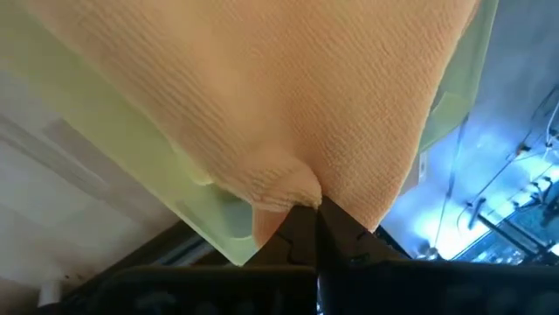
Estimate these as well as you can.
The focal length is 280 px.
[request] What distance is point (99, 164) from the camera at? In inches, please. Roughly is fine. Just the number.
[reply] 6
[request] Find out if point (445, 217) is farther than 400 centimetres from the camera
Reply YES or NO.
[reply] NO
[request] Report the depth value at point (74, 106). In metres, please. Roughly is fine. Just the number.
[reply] 0.14
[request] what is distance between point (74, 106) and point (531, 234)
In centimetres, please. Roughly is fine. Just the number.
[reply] 469
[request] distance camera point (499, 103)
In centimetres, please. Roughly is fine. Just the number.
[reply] 222
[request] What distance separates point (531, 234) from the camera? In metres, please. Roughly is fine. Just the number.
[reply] 3.45
